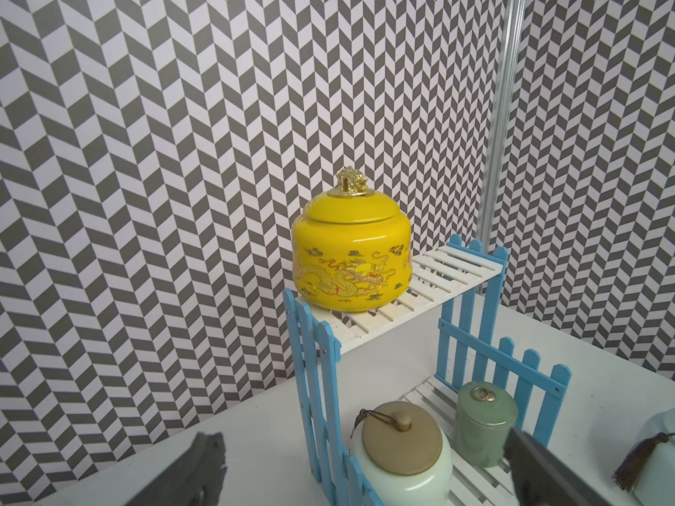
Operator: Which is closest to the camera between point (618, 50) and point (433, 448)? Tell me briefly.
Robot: Looks like point (433, 448).
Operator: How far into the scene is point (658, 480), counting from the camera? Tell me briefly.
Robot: Maybe 33.1 centimetres.
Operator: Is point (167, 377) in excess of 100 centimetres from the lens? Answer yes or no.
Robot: No
